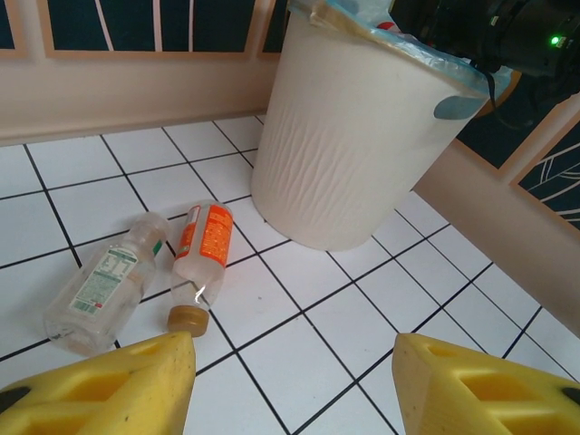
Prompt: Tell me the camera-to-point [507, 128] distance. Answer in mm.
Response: Looks like 632 mm.

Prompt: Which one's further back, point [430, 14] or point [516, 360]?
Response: Point [516, 360] is the farther one.

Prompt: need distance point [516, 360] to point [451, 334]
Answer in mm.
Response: 101 mm

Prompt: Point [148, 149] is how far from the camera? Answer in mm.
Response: Estimated at 564 mm.

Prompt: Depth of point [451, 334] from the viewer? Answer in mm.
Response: Point [451, 334] sits about 495 mm away.

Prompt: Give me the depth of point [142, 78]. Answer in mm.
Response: It's 576 mm away.

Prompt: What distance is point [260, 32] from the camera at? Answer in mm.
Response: Approximately 652 mm.

